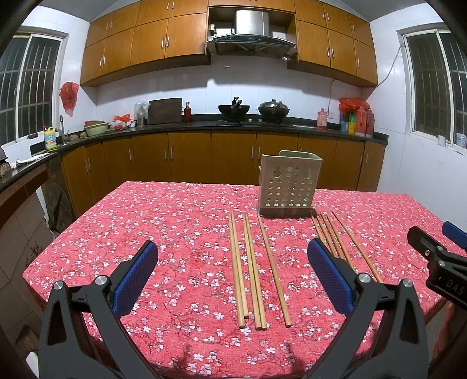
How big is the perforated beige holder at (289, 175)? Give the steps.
Physical span ≈ 15.6 cm
Edges: (288, 217), (291, 151)
Span in pixels = √((291 - 288)² + (217 - 151)²) = 66 px
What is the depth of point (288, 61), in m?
1.627
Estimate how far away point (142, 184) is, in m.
0.566
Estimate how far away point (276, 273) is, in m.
0.249
